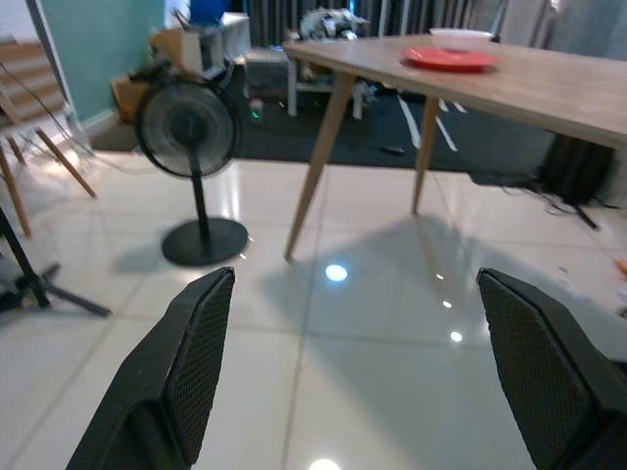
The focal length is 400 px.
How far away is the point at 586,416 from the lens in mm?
67

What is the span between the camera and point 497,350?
111 millimetres

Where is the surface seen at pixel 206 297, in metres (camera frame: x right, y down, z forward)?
(-0.024, 0.015, 0.088)

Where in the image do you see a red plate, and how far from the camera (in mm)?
(453, 59), 797 mm

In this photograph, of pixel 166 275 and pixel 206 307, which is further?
pixel 166 275

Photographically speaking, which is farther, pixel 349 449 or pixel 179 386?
pixel 349 449

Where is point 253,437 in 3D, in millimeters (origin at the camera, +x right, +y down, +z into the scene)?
(-125, 420, 803)

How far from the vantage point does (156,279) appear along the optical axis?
118.3 cm

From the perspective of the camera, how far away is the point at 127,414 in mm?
63

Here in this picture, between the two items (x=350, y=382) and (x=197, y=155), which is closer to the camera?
(x=350, y=382)

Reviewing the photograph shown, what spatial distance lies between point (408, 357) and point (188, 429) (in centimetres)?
96.5

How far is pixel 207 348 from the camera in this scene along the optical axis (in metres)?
0.08

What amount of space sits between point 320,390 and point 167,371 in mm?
888

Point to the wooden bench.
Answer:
(490, 83)

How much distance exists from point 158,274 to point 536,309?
123.8 centimetres

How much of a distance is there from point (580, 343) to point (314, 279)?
1.14 m

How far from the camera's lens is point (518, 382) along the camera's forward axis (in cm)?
9.0

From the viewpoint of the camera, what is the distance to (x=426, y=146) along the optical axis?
133.7cm

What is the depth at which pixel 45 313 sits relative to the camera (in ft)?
3.46

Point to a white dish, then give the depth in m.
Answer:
(460, 37), 0.874 m
